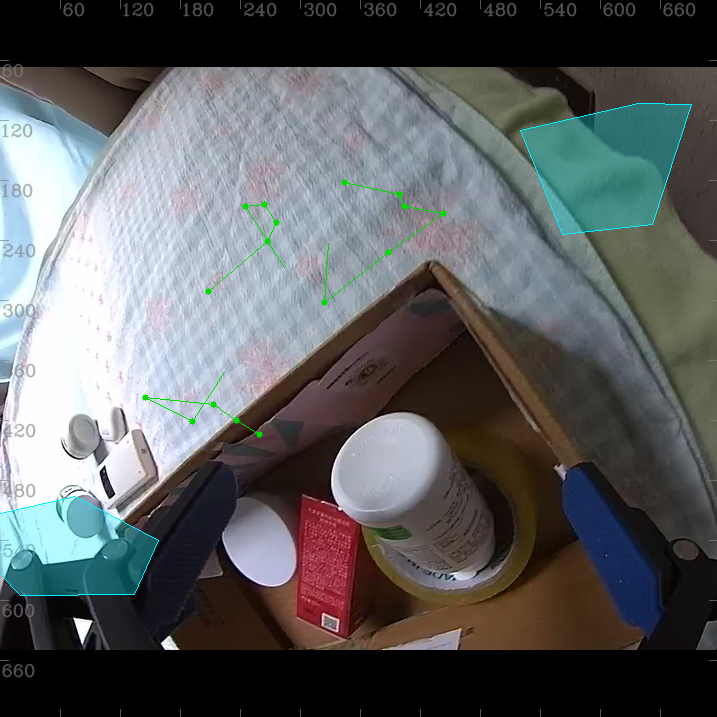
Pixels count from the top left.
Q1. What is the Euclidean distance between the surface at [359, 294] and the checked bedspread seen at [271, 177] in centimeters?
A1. 14.1 cm

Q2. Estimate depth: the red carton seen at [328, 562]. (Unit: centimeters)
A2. 21.6 cm

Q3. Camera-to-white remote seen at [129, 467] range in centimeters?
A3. 37.5 cm

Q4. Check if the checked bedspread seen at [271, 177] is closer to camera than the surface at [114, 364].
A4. yes

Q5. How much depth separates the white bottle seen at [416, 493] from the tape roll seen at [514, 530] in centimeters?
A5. 3.7 cm

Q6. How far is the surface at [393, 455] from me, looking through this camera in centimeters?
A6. 14.2 cm

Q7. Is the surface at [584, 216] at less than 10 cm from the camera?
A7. no

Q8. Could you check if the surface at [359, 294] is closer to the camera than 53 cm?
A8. yes

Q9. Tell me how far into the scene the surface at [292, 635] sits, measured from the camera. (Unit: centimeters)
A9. 27.8 cm

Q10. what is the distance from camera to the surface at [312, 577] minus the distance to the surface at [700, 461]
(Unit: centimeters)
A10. 7.6 cm

